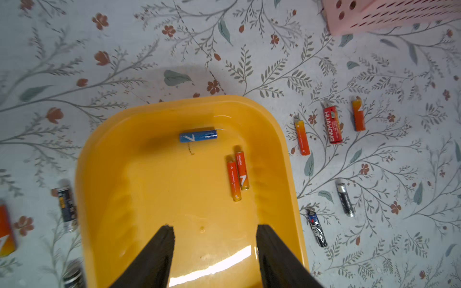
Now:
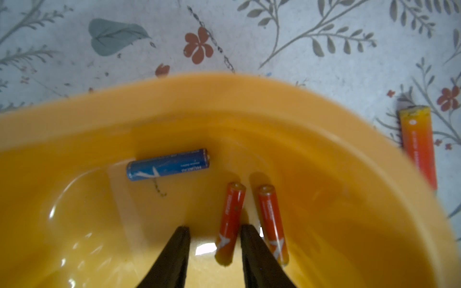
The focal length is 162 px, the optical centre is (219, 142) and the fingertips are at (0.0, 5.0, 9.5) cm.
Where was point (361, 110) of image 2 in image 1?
[280, 120]
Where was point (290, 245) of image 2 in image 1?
[250, 180]
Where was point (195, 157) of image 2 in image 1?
[213, 132]
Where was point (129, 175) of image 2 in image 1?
[180, 137]
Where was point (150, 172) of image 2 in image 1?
[191, 137]
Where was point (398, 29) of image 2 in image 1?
[291, 90]
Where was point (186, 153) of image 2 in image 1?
[207, 131]
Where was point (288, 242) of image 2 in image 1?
[249, 178]
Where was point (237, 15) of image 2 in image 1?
[230, 77]
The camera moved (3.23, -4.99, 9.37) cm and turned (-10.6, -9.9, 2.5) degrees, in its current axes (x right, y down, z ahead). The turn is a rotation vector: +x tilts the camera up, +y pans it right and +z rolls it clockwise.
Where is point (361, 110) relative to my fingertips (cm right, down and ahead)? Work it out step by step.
Match in image 1: (280, 120)
Lens distortion: small
Corrected for the turn = (280, 120) rotated by (10.6, 9.9, -2.5) degrees = (317, 81)
Disparity in x = 317 - 361 = -44 px
Pixels from centre = 317 - 219 = 98 px
Depth = (focal length × move right - pixels from centre × move ahead) / disparity = (162 × 3.23 - 98 × 9.37) / (-44) = (523.26 - 918.26) / (-44) = -395 / (-44) = 9.0 cm
Right of the camera = (x - centre x) × depth / focal length = (361 - 219) × 9.0 / 162 = 7.9 cm
Down from the camera = (y - centre y) × depth / focal length = (110 - 142) × 9.0 / 162 = -1.8 cm
From the fingertips = (right, down, depth) - fingertips = (7.9, -1.8, 9.0) - (0.0, 5.0, 9.5) = (7.9, -6.8, -0.5) cm
Between the fingers? no
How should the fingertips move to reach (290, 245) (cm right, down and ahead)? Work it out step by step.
Match in image 1: (250, 180)
Lens distortion: small
Corrected for the turn = (250, 180) rotated by (10.6, 9.9, -2.5) degrees = (280, 148)
Disparity in y = 148 - 245 = -97 px
Pixels from centre = 148 - 142 = 6 px
Depth = (focal length × move down - pixels from centre × move ahead) / disparity = (162 × (-4.99) - 6 × 9.37) / (-97) = (-808.38 - 56.22) / (-97) = -864.6 / (-97) = 8.9 cm
Right of the camera ≈ 3.9 cm
Down from the camera ≈ 5.3 cm
From the fingertips = (right, down, depth) - fingertips = (3.9, 5.3, 8.9) - (0.0, 5.0, 9.5) = (3.9, 0.3, -0.6) cm
Between the fingers? maybe
